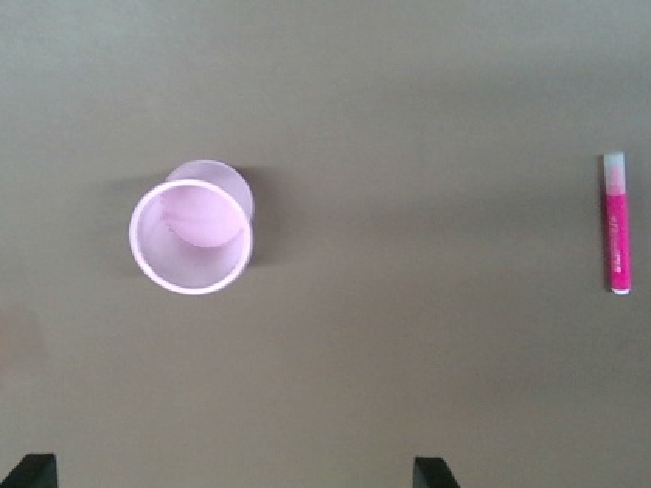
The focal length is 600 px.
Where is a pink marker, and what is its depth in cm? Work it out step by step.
Pixel: (619, 244)
Opposite edges: (614, 153), (621, 294)
Apparent size = √((621 - 614)² + (294 - 153)²) = 141 px
Actual size ≈ 13.1 cm
Depth = focal length × actual size / apparent size = 600 × 13.1 / 141 = 55.7 cm
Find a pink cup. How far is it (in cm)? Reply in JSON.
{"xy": [191, 223], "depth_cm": 53.9}
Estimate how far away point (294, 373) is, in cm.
59.8
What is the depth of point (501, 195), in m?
0.53
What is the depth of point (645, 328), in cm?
57.5
